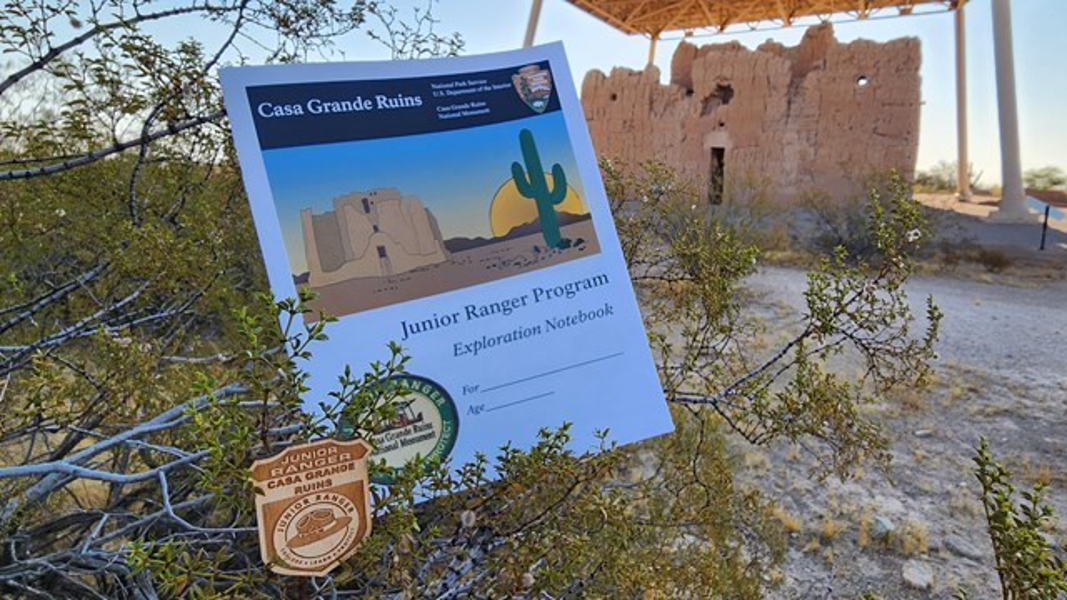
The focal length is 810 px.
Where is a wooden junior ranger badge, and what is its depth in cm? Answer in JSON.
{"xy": [312, 505], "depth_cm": 38.2}
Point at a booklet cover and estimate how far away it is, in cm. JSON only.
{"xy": [450, 244], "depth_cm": 52.5}
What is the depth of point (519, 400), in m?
0.517
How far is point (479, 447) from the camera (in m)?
0.501
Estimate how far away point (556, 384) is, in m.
0.528
